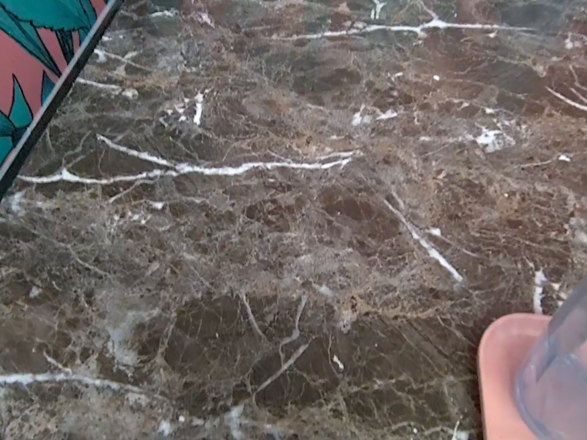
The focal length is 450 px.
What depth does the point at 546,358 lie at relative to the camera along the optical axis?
0.777 feet

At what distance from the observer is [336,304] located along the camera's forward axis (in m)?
0.319

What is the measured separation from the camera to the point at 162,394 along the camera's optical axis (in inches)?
11.26

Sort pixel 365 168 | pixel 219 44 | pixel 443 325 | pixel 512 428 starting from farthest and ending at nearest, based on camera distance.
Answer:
1. pixel 219 44
2. pixel 365 168
3. pixel 443 325
4. pixel 512 428

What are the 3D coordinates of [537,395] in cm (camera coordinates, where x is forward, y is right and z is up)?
(25.0, 13.6, -9.2)

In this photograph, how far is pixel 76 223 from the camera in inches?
14.18

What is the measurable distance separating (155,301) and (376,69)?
0.979 feet

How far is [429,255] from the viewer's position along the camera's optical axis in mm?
340

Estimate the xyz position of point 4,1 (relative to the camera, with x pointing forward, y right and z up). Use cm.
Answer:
(43.4, -27.2, 19.1)

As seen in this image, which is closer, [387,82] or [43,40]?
[387,82]

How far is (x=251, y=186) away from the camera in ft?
1.240

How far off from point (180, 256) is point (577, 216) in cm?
31.2

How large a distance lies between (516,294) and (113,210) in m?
0.314

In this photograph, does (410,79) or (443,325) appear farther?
(410,79)

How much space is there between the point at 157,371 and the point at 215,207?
12.8 cm

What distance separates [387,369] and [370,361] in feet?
0.039

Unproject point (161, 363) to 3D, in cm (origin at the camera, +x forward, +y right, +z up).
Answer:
(29.7, -8.7, -8.9)

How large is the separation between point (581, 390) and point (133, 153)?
35.9 centimetres

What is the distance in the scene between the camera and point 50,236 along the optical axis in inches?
13.90

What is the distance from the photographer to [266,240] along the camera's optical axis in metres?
0.349

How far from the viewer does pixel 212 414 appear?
0.279m

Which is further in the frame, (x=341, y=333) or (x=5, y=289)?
(x=5, y=289)

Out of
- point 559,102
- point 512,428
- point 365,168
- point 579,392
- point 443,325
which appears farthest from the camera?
point 559,102
